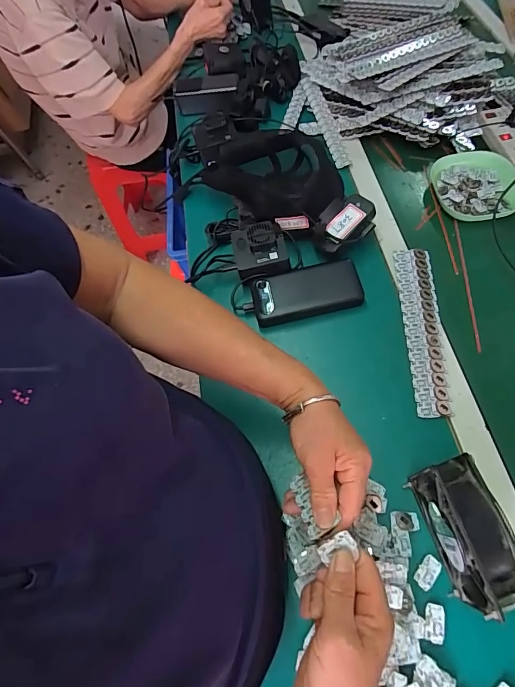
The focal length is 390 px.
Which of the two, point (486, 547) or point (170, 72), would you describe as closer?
point (486, 547)

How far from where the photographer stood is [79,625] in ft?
0.646

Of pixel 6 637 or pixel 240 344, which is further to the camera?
pixel 240 344

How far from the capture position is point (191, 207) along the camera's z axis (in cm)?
69.8

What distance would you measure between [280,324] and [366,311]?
12.4cm

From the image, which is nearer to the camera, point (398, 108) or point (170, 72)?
point (398, 108)

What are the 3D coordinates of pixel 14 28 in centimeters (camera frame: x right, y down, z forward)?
(-46.0, -60.7, 74.4)

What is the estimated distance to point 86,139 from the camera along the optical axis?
1.001 m

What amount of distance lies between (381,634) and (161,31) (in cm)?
272.9

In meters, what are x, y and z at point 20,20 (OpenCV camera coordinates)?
(-0.437, -0.606, 0.723)

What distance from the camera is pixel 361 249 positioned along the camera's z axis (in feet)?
1.885

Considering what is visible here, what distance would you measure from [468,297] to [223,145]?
1.559 feet

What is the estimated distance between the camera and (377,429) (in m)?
0.496

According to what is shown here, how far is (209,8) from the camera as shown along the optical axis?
74.5 centimetres

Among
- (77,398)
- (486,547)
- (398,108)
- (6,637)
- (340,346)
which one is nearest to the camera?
(6,637)

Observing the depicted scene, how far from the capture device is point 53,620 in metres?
0.191

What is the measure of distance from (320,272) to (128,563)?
434mm

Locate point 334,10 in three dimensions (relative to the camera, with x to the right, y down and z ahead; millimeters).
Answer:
(183, -792, 824)

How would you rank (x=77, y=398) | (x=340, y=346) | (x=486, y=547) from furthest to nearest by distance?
(x=340, y=346), (x=486, y=547), (x=77, y=398)

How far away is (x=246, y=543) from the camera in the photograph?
0.316 metres

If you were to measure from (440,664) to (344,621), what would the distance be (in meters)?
0.181

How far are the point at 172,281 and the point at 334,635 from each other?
29.8 cm

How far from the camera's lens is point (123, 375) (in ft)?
0.787
